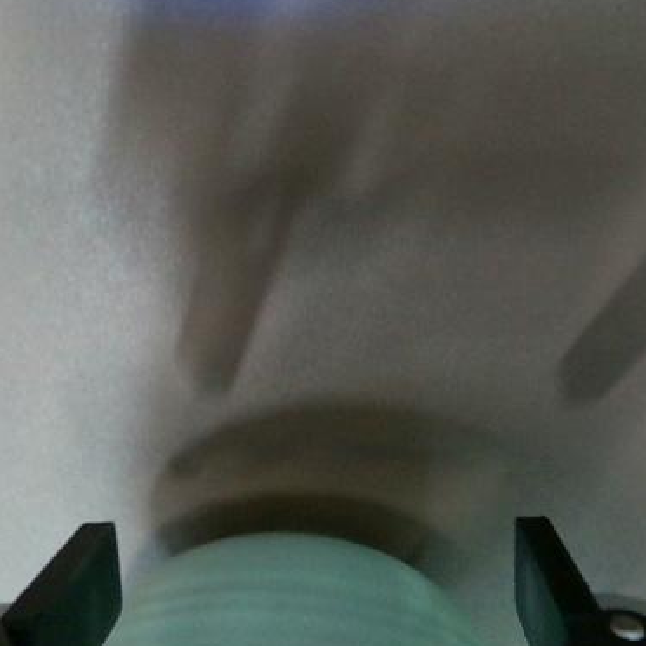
finger alignment to the green bowl located at (257, 613) ... left 1.4 cm and down 1.6 cm
